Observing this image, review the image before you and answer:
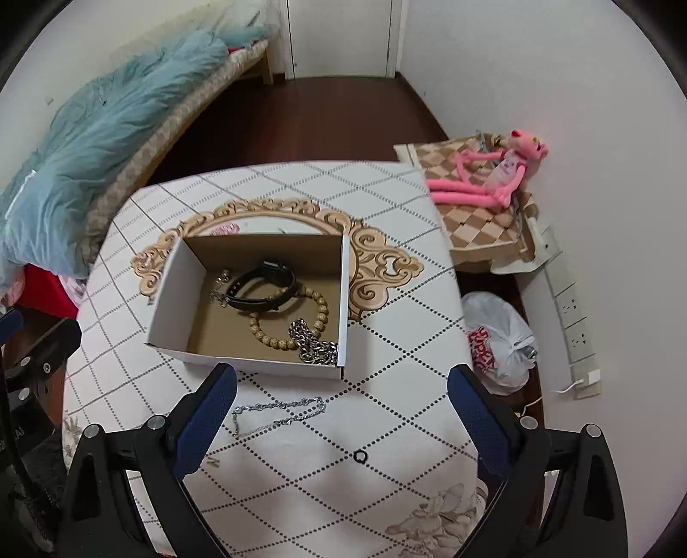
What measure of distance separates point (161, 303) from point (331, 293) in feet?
0.579

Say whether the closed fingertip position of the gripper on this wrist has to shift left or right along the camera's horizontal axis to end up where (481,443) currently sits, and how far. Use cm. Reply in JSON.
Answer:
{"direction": "right", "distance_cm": 4.8}

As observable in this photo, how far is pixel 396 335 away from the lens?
0.265m

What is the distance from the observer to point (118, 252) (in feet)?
1.049

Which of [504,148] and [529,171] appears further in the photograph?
[504,148]

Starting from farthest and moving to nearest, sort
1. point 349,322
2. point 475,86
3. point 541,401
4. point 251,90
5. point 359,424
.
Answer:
point 251,90 > point 475,86 > point 541,401 > point 349,322 > point 359,424

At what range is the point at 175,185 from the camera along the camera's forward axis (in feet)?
1.264

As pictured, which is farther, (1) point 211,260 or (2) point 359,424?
(1) point 211,260

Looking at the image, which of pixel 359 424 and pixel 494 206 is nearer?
pixel 359 424

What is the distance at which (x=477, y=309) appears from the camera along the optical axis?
24.92 inches

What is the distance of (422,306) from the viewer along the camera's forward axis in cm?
27.9

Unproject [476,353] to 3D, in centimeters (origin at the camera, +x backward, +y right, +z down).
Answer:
(-52.6, 30.2, 13.9)

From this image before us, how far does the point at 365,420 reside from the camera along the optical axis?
8.91 inches

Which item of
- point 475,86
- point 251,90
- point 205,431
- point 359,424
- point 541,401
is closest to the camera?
point 205,431

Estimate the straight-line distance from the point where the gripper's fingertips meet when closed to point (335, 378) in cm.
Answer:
11.7

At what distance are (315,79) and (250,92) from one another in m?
0.551

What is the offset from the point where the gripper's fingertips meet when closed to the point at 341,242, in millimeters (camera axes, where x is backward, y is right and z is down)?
(-108, -1, -81)

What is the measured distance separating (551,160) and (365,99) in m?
1.431

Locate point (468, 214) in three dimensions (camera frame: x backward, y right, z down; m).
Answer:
(-0.640, 0.346, -0.210)

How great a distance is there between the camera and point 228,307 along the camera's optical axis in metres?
0.277

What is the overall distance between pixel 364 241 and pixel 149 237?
0.331 m

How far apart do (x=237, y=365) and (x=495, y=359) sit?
0.527 metres

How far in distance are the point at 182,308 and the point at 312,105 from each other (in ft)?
5.491

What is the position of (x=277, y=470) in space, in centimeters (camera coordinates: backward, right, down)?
(-20.3, -6.0, 16.7)

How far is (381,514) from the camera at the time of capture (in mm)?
181

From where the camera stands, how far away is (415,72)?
1.293 m

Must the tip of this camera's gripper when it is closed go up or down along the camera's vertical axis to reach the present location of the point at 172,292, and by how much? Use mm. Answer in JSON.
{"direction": "up", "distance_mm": 36}
